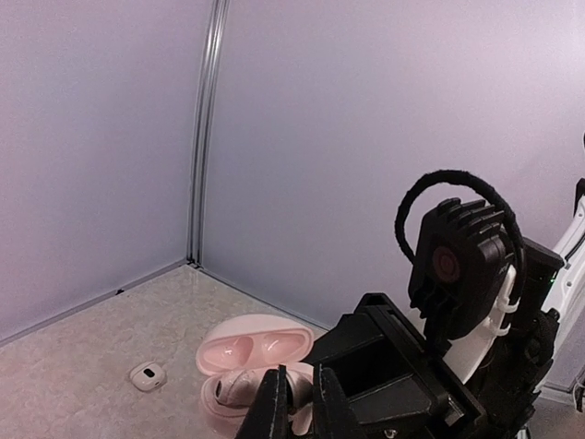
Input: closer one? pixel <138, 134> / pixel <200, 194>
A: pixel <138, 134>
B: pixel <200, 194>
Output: A
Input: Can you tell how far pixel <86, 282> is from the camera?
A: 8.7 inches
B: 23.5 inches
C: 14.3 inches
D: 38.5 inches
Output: B
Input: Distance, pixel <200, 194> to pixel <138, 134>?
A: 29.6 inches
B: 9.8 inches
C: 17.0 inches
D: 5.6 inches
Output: B
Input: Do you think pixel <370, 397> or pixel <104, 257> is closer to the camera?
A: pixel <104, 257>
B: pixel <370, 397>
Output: B
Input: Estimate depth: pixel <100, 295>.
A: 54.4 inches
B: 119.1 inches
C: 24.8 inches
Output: C
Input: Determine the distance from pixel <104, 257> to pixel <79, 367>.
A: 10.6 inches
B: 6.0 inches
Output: A
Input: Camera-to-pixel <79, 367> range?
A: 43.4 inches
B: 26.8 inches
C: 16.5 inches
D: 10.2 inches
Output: C
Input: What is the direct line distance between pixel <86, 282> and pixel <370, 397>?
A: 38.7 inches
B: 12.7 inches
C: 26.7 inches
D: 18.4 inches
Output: C
